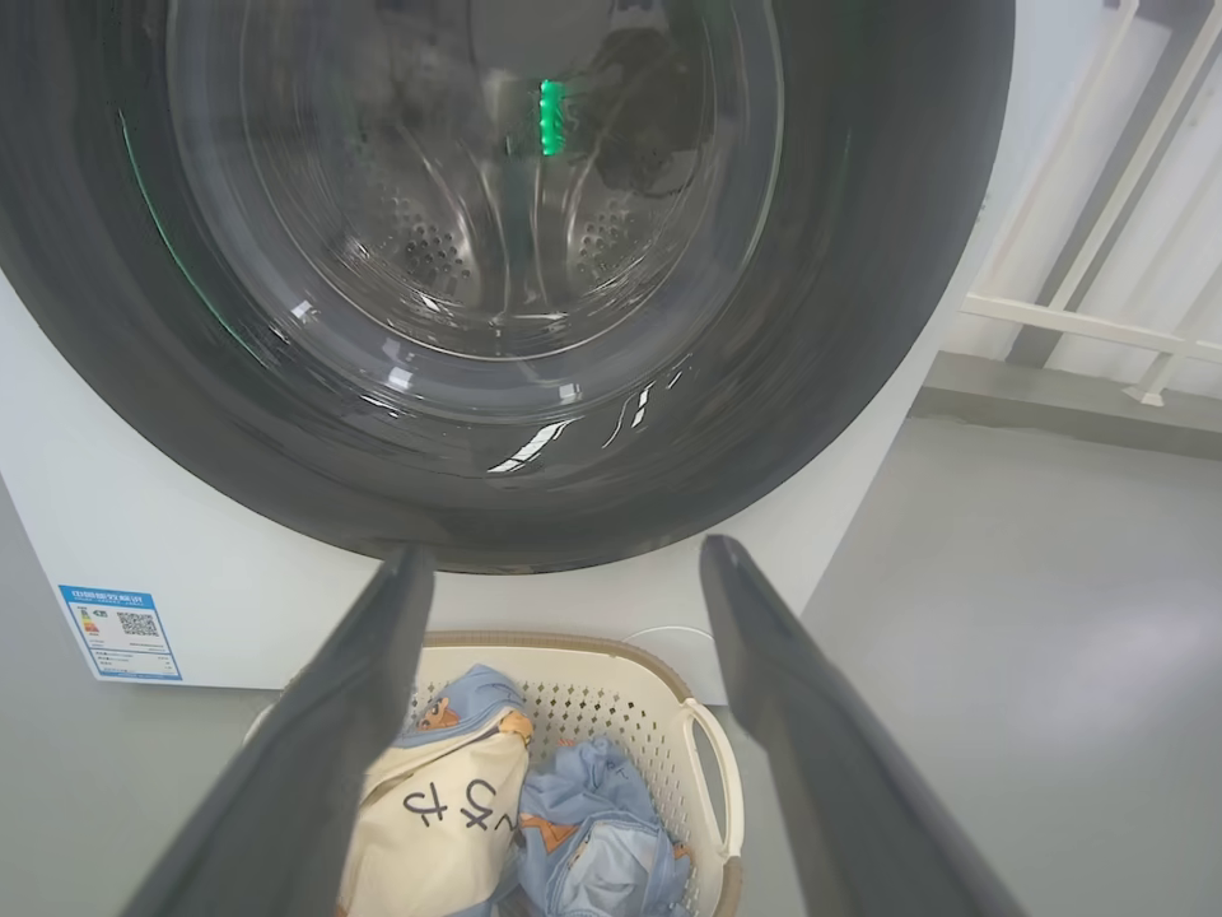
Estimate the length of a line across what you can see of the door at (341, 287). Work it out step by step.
True span ≈ 47.2 cm
Opposite edges: (14, 287), (945, 287)
Apparent span = 945 − 14 = 931 px
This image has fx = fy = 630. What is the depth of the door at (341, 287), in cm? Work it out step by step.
Distance = focal length × true span / apparent span = 630 × 47.2 / 931 = 31.9 cm
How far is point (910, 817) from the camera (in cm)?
5.7
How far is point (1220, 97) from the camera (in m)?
1.126
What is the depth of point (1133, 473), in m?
1.300
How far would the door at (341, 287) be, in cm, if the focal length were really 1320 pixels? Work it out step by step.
Distance = focal length × true span / apparent span = 1320 × 47.2 / 931 = 66.9 cm
